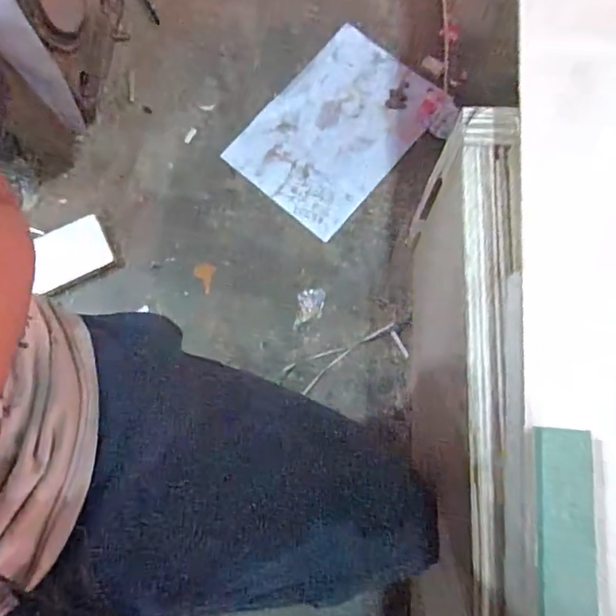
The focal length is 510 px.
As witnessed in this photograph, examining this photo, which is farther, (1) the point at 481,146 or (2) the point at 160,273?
(2) the point at 160,273

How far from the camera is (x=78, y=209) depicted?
0.740 meters

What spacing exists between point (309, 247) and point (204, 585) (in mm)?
446

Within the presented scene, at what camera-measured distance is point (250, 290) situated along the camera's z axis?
0.718 m

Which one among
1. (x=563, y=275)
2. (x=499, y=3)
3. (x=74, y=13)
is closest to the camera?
(x=563, y=275)

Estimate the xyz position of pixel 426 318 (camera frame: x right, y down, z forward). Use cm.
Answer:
(16.2, 1.5, 68.7)

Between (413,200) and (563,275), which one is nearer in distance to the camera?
(563,275)

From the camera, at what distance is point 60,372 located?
39.6 centimetres

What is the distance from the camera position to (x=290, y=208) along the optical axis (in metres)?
0.736

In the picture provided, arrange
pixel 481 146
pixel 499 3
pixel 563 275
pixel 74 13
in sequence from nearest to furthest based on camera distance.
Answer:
1. pixel 481 146
2. pixel 563 275
3. pixel 74 13
4. pixel 499 3

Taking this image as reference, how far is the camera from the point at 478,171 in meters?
0.425

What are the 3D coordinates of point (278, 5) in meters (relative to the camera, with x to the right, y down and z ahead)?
(-0.046, -0.484, 0.809)

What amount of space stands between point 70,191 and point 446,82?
584 mm

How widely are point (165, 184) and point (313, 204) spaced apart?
22.0 centimetres

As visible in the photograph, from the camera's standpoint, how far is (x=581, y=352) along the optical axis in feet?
1.777

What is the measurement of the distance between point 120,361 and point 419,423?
38.3cm

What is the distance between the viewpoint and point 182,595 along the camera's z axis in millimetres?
413

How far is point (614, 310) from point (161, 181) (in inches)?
24.10

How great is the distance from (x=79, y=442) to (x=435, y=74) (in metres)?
0.705

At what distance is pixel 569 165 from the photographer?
1.561 ft

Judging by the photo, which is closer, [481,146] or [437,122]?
[481,146]

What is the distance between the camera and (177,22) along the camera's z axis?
2.636 ft

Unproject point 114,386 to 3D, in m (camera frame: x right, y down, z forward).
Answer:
(-0.173, 0.070, 0.452)
